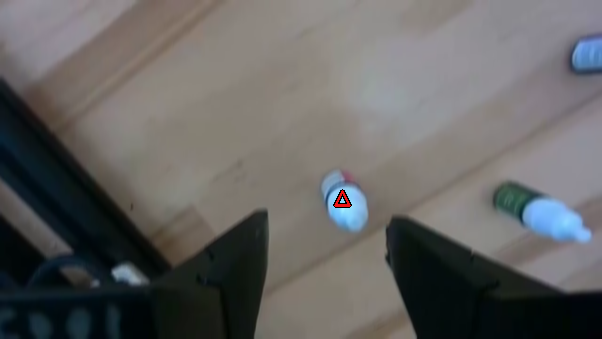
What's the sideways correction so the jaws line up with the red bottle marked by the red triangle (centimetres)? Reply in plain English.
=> Probably 0.7 centimeters to the right.
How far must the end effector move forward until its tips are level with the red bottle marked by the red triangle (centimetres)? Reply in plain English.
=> I'd say 2.5 centimeters.
